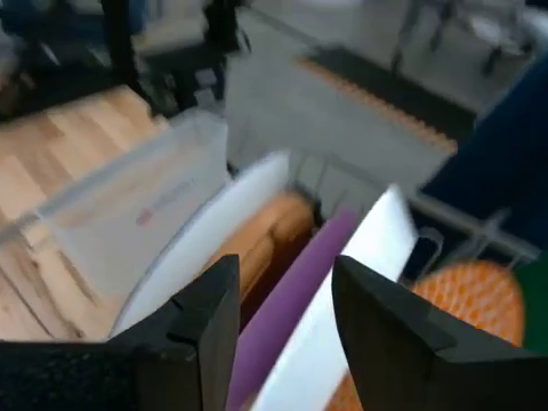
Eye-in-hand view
What's the difference between how far the spot at [405, 138] is and how far the spot at [31, 207] is from the camera? Report lengths in metres. Round it. Tell me briefly. 1.4 m, approximately.
What's the distance from my viewpoint to the spot at [474, 102]? Report lengths in metres. Round it. Tell me briefly. Maybe 2.2 m.
Find the depth of the spot at [281, 67]. Report lengths in metres. Round it. Tell me briefly. About 2.2 m from the camera.
Is the separation between the spot at [227, 356] and the camera under 0.1 m? Yes
The spot at [41, 298] — depth? Report lengths in metres. Round it. Tell me briefly. 0.4 m, roughly.
